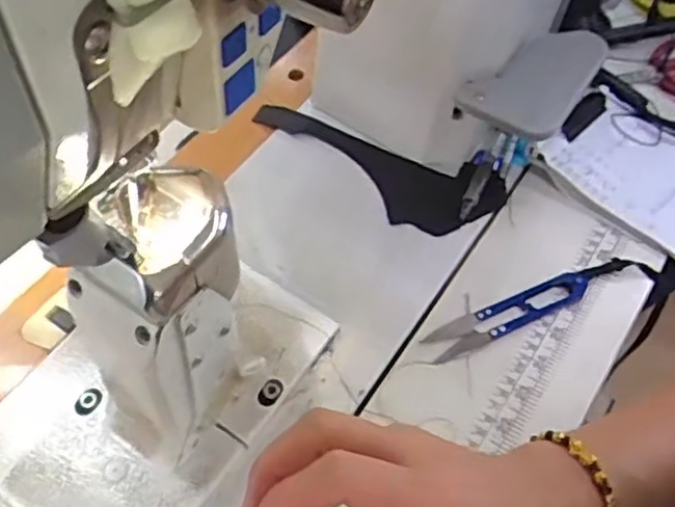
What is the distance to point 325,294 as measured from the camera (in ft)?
1.584

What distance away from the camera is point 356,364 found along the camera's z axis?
1.511ft

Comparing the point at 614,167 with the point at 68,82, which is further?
the point at 614,167

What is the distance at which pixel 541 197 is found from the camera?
1.753 feet

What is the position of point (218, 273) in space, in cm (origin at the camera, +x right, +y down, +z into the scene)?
(-5.1, 0.9, 30.2)

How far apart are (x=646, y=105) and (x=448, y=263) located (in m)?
0.225

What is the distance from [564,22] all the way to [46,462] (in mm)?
557

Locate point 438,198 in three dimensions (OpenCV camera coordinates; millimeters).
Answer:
(76, -41, 529)

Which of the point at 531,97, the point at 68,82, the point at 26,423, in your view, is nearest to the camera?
the point at 68,82

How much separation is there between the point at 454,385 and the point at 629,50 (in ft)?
1.217

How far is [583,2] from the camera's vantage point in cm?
63.9

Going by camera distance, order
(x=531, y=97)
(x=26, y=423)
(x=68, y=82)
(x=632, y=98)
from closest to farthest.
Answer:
(x=68, y=82), (x=26, y=423), (x=531, y=97), (x=632, y=98)

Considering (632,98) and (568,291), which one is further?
(632,98)

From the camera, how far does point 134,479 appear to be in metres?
0.399

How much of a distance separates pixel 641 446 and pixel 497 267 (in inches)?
6.91

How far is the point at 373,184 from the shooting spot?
0.540 meters

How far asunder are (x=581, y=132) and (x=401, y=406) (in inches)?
10.62

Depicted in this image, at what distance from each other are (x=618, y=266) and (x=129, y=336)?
343 mm

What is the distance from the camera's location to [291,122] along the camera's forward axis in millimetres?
589

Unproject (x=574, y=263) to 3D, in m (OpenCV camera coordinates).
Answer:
(0.170, 0.007, 0.502)

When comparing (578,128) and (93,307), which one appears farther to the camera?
(578,128)

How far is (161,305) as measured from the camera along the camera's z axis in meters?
0.288

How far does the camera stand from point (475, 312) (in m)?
0.477
